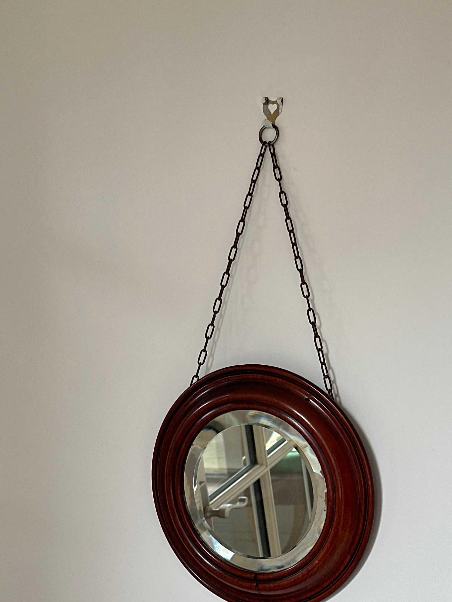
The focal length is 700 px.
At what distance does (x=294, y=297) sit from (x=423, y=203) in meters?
0.24

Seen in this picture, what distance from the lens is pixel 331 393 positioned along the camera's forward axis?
41.7 inches

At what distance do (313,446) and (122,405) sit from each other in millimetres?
369

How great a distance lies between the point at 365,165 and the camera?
106 cm

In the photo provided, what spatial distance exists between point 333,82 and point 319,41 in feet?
0.23

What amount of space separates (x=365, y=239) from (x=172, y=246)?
33cm

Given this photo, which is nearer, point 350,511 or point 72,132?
point 350,511

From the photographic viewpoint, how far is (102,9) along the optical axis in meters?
1.29

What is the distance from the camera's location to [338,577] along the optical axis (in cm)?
100

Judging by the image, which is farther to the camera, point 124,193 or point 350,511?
point 124,193

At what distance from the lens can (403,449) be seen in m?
1.01

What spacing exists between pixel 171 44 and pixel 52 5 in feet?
0.87

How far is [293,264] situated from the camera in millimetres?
1108

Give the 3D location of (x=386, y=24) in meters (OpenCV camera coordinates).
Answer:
(0.24, -0.41, 1.06)

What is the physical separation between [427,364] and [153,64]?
0.69 meters

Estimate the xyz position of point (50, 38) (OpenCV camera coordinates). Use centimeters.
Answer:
(-32, -48, 133)

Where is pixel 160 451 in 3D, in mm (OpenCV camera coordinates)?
(-109, 253, 1154)

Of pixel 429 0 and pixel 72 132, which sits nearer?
pixel 429 0

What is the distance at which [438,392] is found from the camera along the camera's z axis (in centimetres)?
100

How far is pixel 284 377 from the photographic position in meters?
1.07

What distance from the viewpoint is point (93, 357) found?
4.12ft
